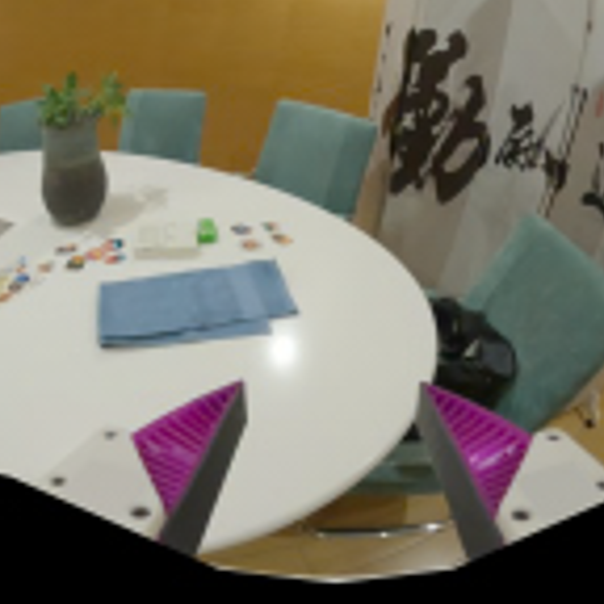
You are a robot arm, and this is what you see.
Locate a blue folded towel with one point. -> [195, 304]
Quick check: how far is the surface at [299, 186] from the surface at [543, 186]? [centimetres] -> about 101.8 cm
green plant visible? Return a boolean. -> true
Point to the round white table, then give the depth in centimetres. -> [35, 371], 48.5 cm
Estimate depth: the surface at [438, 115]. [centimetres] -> about 132.5 cm
